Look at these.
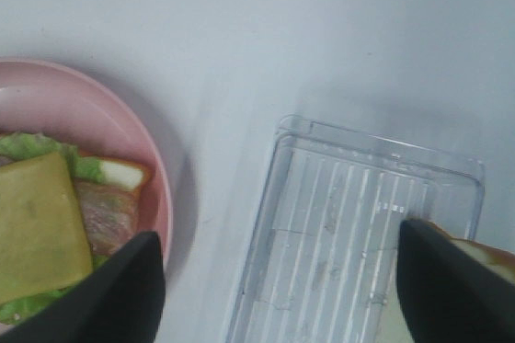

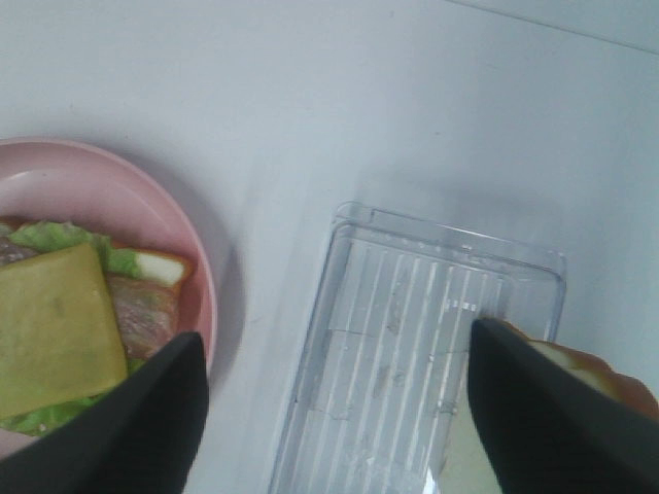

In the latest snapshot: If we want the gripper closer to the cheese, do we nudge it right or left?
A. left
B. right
A
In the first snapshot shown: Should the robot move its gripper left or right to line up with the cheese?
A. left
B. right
A
